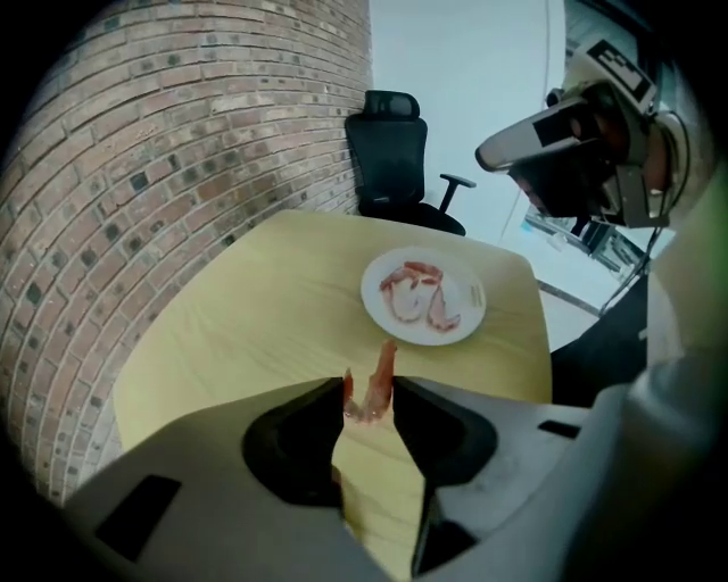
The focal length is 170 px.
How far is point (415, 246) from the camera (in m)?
0.276
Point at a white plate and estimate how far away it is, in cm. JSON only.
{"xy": [461, 283], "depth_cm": 20.8}
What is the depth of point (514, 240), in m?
1.046
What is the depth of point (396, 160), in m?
0.875
